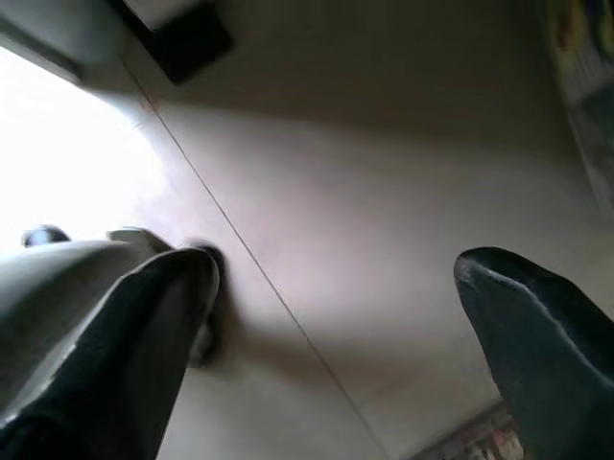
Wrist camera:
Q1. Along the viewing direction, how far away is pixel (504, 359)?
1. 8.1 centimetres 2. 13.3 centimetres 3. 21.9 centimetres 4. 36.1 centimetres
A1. 1

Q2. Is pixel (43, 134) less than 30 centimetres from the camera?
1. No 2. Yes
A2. 1

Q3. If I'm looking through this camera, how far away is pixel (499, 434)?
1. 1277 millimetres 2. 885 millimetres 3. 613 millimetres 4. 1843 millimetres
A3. 3

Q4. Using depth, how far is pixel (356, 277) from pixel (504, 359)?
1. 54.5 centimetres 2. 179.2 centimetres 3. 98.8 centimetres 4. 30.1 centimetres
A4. 1

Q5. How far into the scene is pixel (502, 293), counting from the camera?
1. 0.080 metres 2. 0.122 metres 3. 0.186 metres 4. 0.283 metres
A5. 1

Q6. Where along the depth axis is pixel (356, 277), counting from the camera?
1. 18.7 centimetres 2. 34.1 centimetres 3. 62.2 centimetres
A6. 3

